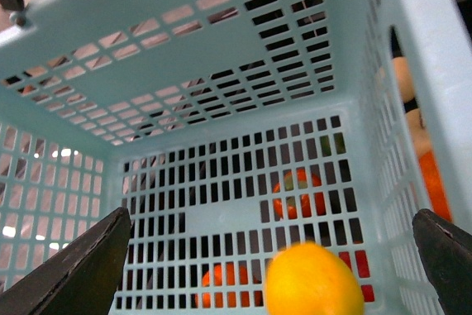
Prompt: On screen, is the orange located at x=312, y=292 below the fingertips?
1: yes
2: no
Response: 1

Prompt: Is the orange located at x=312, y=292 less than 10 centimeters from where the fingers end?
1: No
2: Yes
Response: 1

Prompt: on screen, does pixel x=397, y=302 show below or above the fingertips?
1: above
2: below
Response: 2

